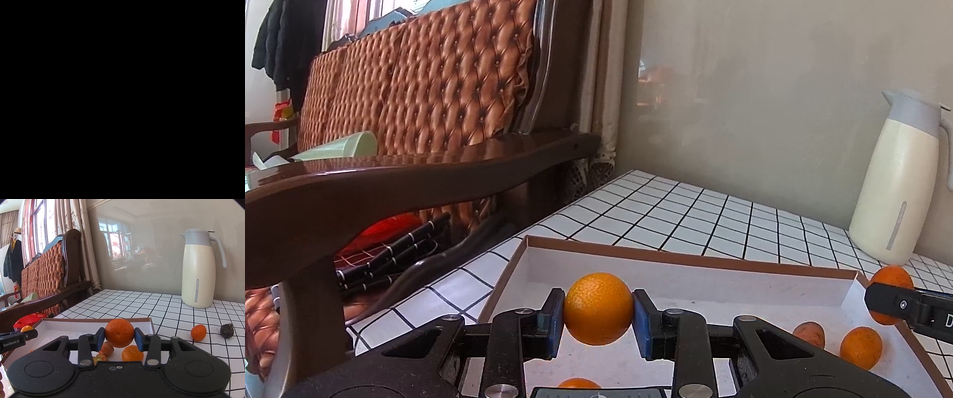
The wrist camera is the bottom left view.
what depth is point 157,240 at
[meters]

0.445 m

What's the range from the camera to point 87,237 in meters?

0.586 m

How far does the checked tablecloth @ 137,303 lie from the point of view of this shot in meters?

0.449 m

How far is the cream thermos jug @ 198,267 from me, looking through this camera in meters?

0.289 m

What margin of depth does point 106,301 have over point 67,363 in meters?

0.447 m

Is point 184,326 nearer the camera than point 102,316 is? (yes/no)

Yes

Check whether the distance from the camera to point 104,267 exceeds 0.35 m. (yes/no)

Yes

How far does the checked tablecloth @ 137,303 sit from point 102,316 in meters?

0.150 m

